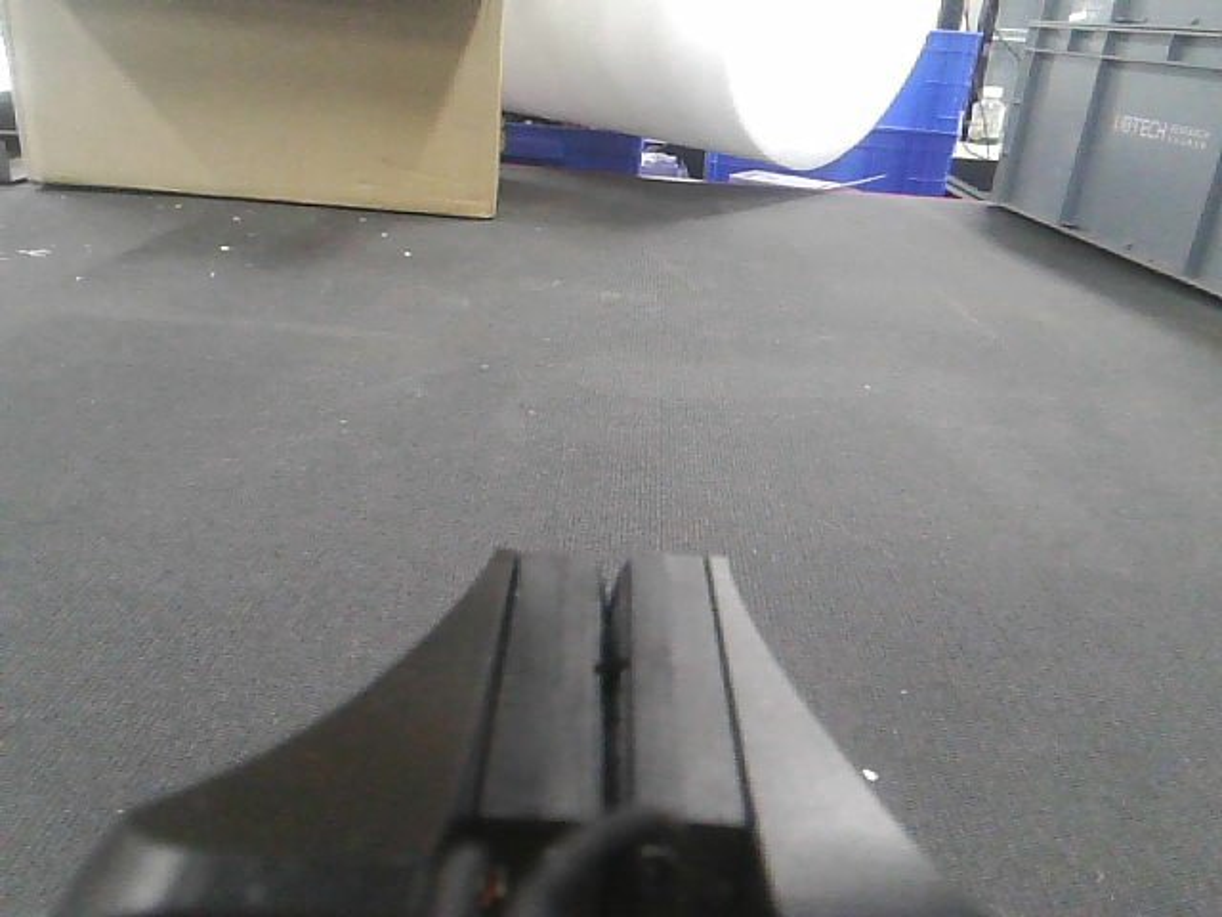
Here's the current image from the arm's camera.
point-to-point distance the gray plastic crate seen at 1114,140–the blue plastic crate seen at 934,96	511 millimeters
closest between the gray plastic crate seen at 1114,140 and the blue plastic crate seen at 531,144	The gray plastic crate
